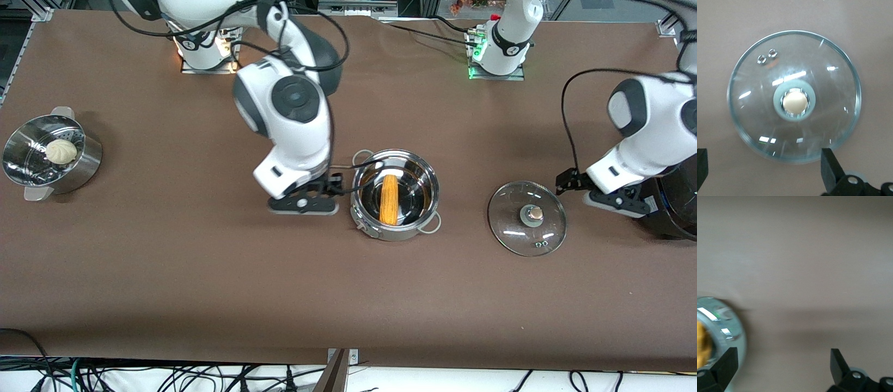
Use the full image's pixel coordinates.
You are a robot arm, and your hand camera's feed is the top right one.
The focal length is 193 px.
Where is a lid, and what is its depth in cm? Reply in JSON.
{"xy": [793, 102], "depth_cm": 31.3}
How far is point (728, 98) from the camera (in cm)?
35.3
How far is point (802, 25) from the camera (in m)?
0.347
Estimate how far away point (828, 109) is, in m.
0.354
